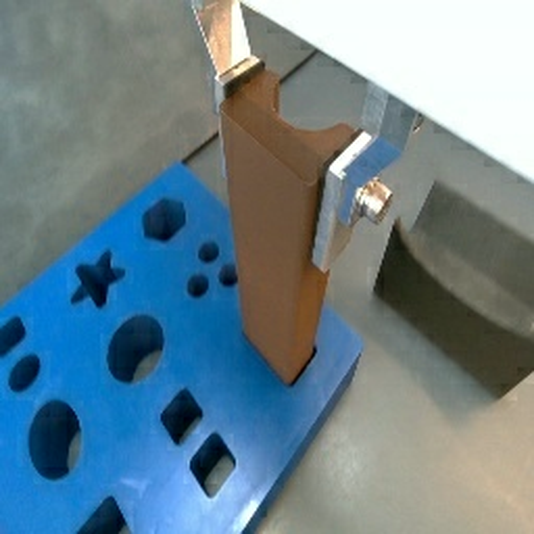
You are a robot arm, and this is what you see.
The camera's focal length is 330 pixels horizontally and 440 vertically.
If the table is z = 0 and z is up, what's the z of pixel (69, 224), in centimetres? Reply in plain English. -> It's 2 centimeters up.
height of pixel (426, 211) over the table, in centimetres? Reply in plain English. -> Its height is 2 centimeters.
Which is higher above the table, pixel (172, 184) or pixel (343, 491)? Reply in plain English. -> It's pixel (172, 184).
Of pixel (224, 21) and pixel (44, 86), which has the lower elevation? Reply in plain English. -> Pixel (44, 86) is lower.
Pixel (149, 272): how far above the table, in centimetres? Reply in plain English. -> Its height is 5 centimeters.
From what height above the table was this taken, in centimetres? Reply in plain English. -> It's 26 centimeters up.
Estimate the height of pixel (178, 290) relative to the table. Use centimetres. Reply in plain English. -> Its height is 5 centimeters.
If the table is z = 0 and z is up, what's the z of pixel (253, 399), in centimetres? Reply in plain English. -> Its height is 5 centimeters.
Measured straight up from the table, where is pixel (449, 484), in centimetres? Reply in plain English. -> It's 0 centimeters up.
